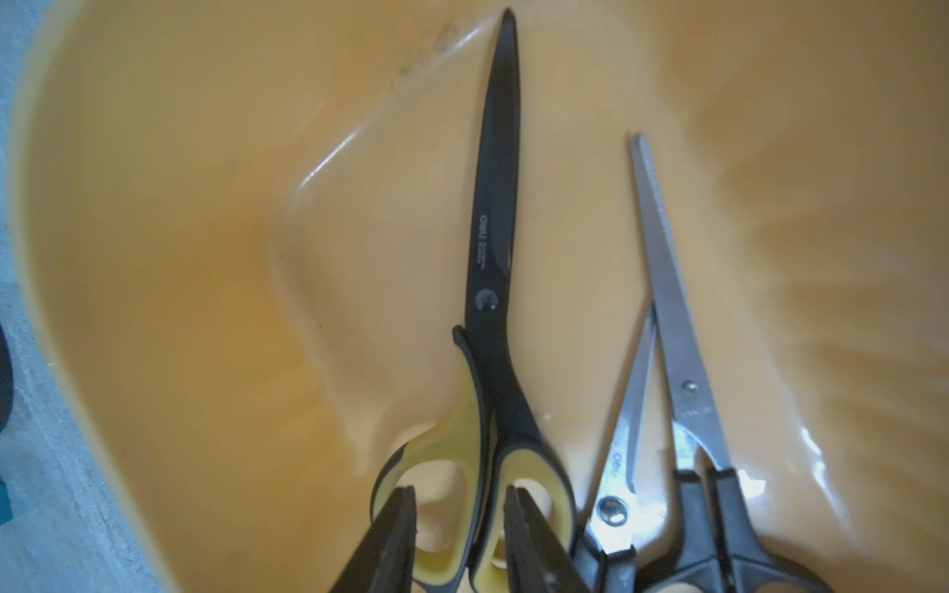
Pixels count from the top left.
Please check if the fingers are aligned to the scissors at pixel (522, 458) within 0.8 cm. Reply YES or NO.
NO
